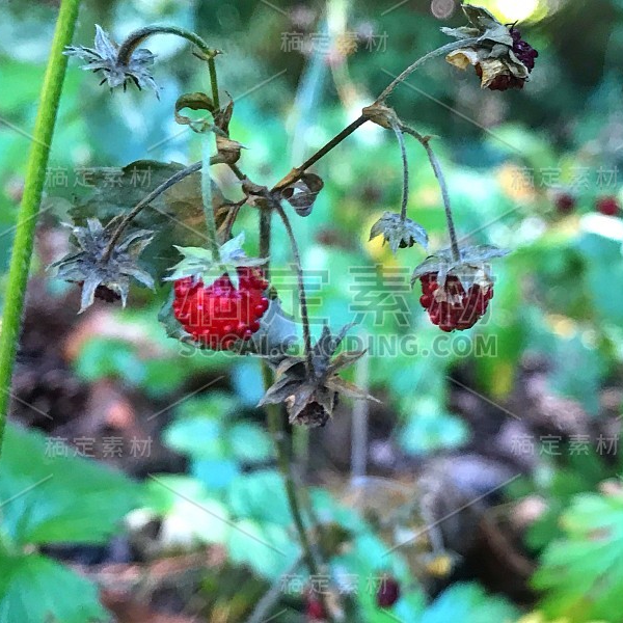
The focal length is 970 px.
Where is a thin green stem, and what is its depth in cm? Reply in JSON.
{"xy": [299, 285], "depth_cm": 11.6}
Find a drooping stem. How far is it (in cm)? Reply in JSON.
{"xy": [364, 118], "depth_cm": 11.7}
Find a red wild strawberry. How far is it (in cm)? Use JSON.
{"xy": [221, 307], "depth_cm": 11.4}
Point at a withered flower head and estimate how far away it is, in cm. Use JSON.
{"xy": [314, 381], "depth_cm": 12.3}
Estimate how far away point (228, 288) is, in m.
0.12
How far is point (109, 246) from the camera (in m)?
0.12
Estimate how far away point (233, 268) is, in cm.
11.5
